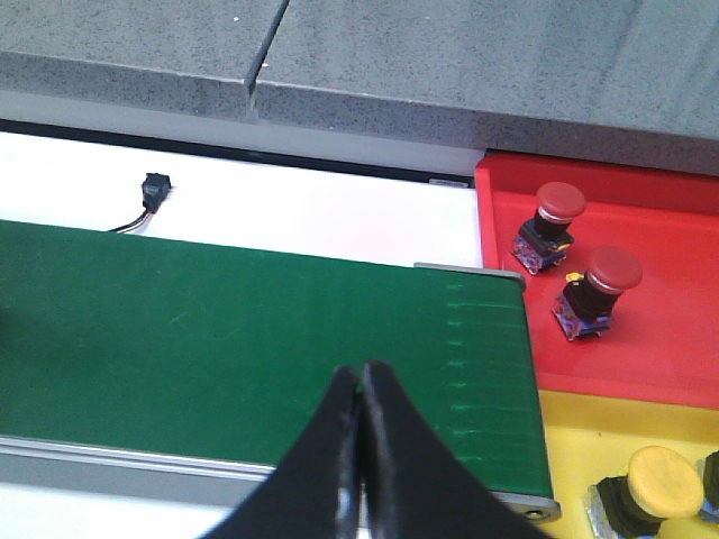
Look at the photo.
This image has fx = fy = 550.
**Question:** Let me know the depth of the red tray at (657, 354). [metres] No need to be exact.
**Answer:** 0.43 m

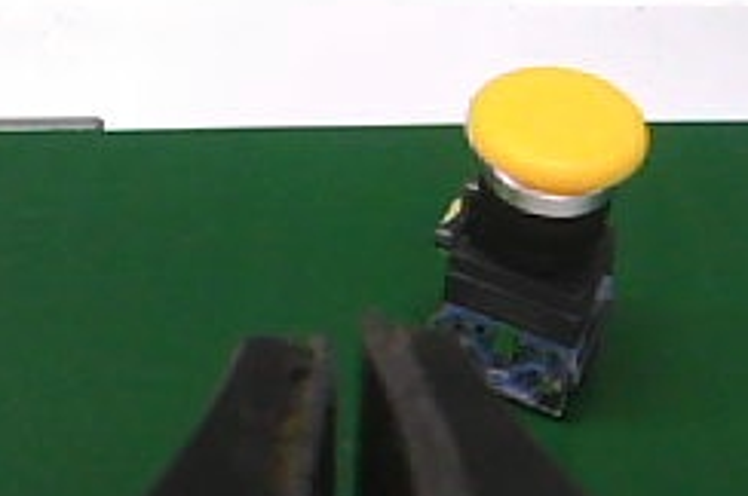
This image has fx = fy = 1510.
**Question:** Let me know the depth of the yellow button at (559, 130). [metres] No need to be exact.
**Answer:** 0.32 m

